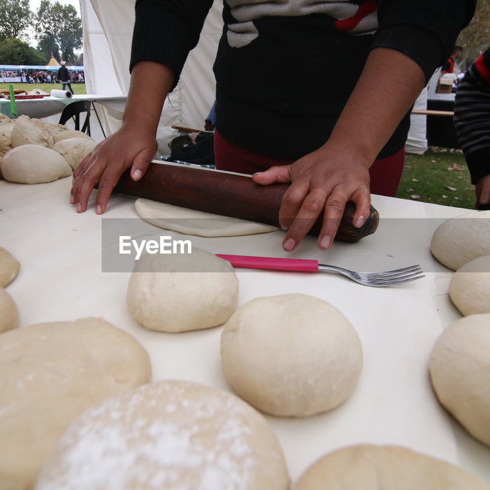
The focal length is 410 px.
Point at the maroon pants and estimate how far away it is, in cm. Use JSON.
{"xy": [261, 163], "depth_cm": 66.4}
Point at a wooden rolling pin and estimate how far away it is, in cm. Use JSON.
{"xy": [230, 196], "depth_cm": 51.6}
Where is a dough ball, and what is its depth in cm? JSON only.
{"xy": [196, 220], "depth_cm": 54.0}
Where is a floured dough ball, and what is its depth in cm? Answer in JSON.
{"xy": [385, 471], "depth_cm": 25.6}
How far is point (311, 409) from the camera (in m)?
0.298
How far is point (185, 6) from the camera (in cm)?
63.7
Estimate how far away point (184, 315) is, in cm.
36.0
